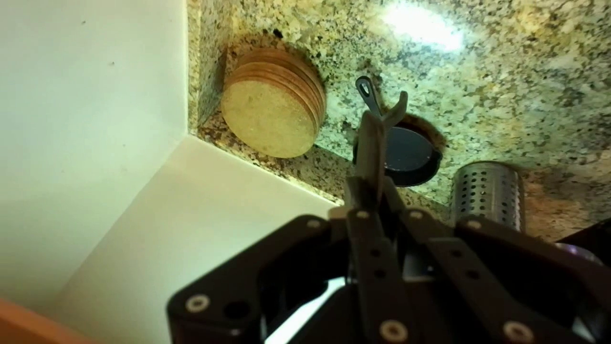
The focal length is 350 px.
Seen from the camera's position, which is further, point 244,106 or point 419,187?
point 419,187

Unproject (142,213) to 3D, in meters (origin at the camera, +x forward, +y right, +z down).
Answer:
(0.624, -0.296, 0.072)

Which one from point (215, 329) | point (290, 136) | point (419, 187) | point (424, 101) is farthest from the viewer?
point (419, 187)

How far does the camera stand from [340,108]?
64.3 centimetres

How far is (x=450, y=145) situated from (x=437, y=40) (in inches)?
7.95

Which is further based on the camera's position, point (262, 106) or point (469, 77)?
point (262, 106)

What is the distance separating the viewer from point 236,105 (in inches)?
24.39

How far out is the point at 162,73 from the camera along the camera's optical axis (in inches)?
20.42

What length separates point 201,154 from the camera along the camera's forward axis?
0.718 meters

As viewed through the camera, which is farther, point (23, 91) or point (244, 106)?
point (244, 106)

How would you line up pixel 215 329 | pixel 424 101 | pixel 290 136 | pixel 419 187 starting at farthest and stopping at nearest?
pixel 419 187 → pixel 290 136 → pixel 424 101 → pixel 215 329

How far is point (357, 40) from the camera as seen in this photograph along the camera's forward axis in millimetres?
528

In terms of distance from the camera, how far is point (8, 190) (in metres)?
0.362

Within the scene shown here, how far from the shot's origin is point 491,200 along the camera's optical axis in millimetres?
567

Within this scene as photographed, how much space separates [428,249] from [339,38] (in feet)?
1.612

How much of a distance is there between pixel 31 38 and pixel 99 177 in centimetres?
24.3

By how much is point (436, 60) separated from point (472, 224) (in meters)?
0.450

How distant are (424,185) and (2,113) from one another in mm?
652

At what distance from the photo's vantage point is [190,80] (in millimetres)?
602

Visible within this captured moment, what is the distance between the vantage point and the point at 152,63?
483 mm

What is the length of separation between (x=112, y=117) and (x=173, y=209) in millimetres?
229

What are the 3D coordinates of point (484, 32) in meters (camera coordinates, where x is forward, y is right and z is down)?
(0.458, 0.231, -0.183)

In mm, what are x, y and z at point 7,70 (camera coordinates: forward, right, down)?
(300, -257, -87)
